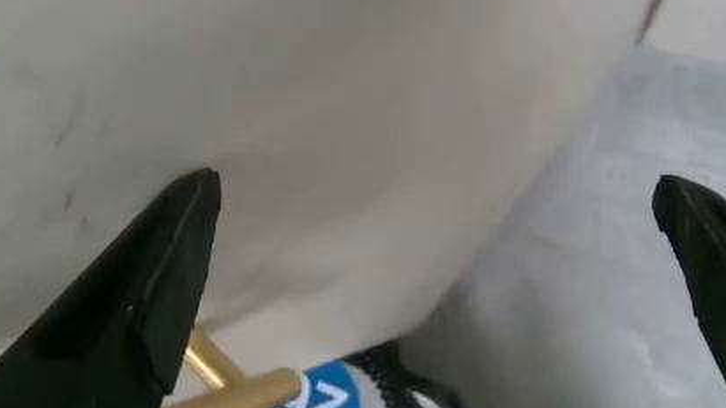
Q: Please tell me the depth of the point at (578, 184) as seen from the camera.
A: I'd say 0.697 m.
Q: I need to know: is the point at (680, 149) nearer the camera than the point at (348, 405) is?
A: no
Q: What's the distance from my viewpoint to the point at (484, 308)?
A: Maybe 0.711 m.
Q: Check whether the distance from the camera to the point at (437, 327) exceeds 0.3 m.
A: yes
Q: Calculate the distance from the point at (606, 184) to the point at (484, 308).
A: Somewhere around 0.213 m.
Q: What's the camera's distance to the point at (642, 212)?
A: I'd say 0.674 m.
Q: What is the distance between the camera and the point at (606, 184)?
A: Roughly 0.687 m from the viewpoint.
